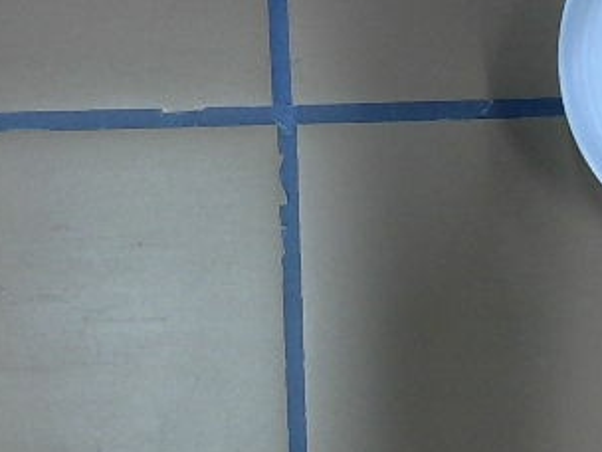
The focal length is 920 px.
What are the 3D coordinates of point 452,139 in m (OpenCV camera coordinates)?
(0.078, -0.045, 0.470)

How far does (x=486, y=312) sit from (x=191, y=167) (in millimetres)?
172

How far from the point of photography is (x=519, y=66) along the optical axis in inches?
18.24

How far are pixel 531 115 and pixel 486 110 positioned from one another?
0.078 feet

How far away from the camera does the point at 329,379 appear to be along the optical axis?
19.35 inches

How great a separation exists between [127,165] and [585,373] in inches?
10.43

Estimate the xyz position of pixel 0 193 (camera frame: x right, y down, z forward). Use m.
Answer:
(-0.154, -0.017, 0.488)

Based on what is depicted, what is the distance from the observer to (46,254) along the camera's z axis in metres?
0.491

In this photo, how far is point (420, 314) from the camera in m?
0.484

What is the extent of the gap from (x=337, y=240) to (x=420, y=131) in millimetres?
71

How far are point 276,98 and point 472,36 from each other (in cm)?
10.5

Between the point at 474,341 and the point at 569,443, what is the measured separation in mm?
77

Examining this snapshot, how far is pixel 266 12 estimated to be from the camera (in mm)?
467

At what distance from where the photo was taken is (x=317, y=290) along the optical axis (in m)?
0.485

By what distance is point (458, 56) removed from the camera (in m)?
0.464

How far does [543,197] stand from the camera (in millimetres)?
472

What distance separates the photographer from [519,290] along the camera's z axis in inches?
18.86

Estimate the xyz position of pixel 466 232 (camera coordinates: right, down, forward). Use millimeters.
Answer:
(87, 4, 476)
